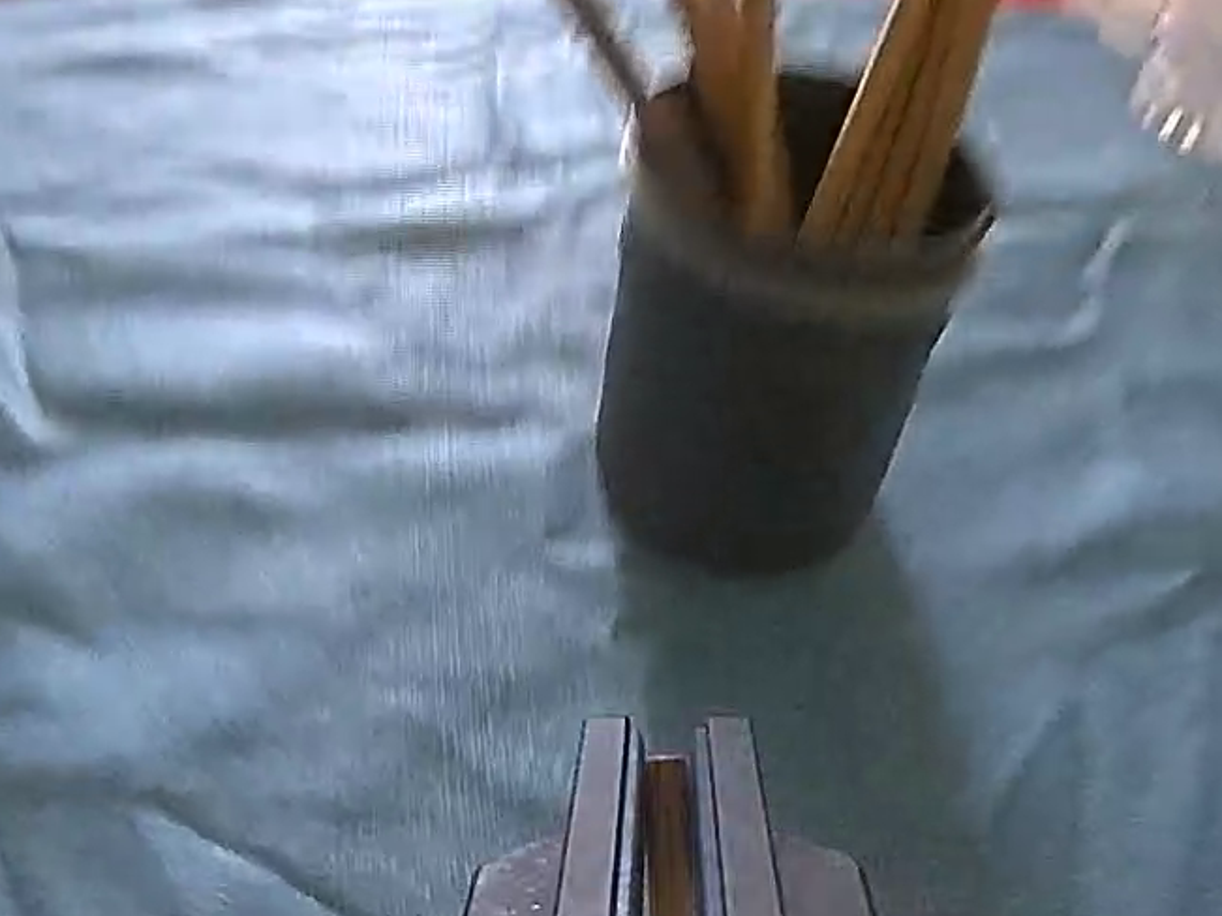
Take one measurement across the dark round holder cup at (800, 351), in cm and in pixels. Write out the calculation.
True size ≈ 6.9 cm
Opposite edges: (614, 311), (919, 378)
Size in the image = √((919 - 614)² + (378 - 311)²) = 312 px
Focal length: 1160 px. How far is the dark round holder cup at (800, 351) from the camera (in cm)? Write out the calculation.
Distance = focal length × true size / size in the image = 1160 × 6.9 / 312 = 25.7 cm
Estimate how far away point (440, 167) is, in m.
0.40
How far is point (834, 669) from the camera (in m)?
0.27
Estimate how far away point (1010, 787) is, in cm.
25.1
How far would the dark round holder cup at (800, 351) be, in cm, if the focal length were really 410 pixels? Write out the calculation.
Distance = focal length × true size / size in the image = 410 × 6.9 / 312 = 9.1 cm
